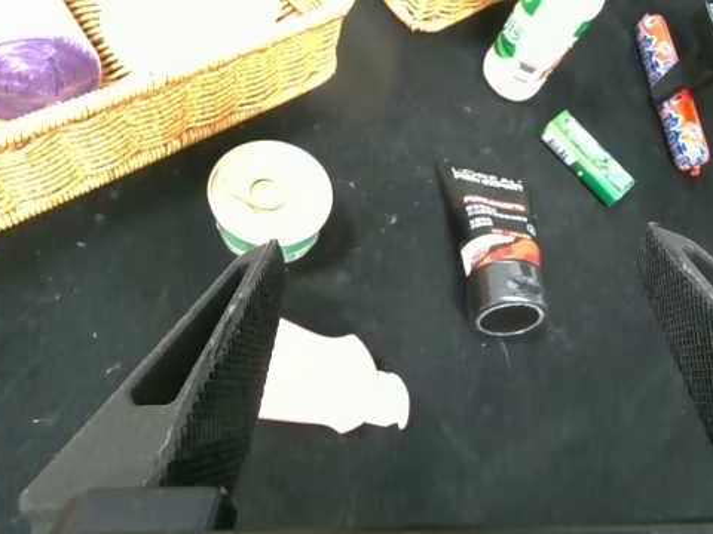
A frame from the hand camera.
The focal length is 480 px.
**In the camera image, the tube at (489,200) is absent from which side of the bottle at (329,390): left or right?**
left

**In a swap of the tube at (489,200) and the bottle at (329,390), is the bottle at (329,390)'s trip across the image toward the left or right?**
right

